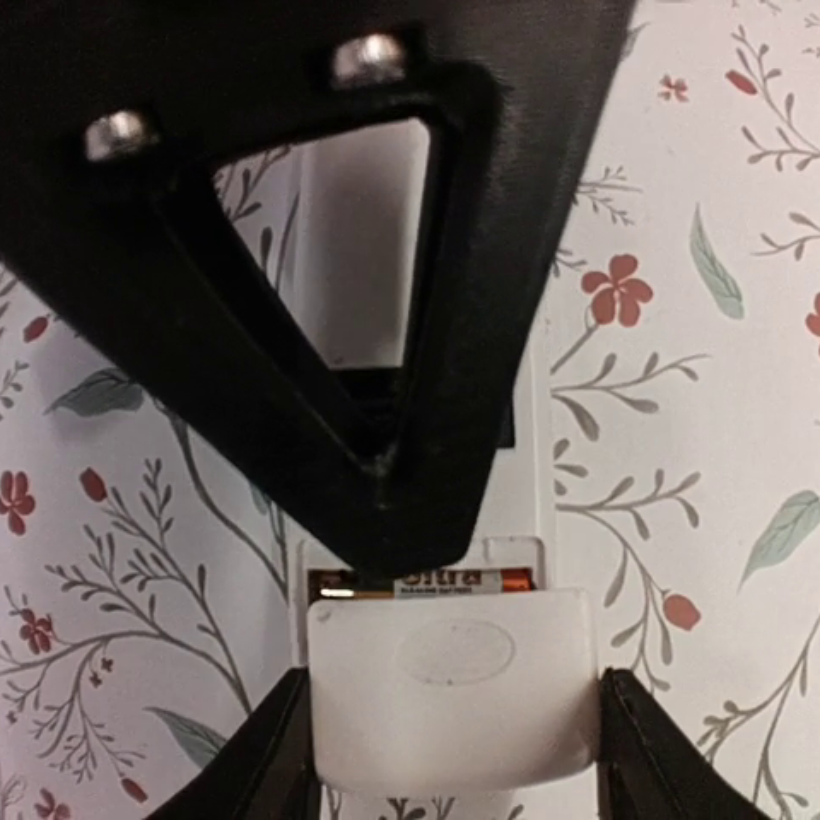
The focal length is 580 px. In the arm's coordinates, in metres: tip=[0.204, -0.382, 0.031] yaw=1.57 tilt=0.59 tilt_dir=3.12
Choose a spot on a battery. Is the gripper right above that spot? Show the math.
Battery: pixel (335, 585)
Where the gripper would land: (459, 702)
Error right in the image ≈ -0.025 m
Error up in the image ≈ 0.019 m
Image right, in the arm's axes = (cos(yaw), sin(yaw)) = (cos(1.57), sin(1.57)) = (0.001, 1.000)
Image up, in the arm's axes = (-sin(yaw), cos(yaw)) = (-1.000, 0.001)
Move = error right × image right + error up × image up = -0.025 × (0.001, 1.000) + 0.019 × (-1.000, 0.001) = (-0.019, -0.025) m
Goal = tip + move = (0.204, -0.382) + (-0.019, -0.025) = (0.185, -0.407) m
Distance to move = √((-0.019)² + (-0.025)²) = 0.031 m
Lined up (within 0.02 m)? 0.031 ≥ 0.02, so no
